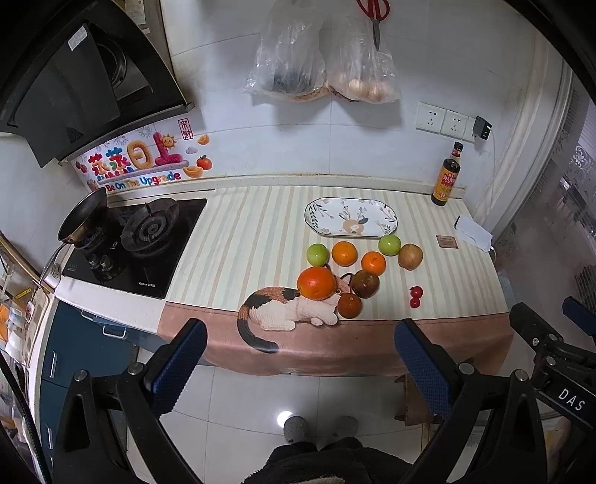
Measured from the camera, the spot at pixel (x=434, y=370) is 0.07 meters away.
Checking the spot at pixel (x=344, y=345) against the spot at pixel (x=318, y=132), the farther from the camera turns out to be the spot at pixel (x=318, y=132).
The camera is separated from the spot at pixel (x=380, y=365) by 0.45 meters.
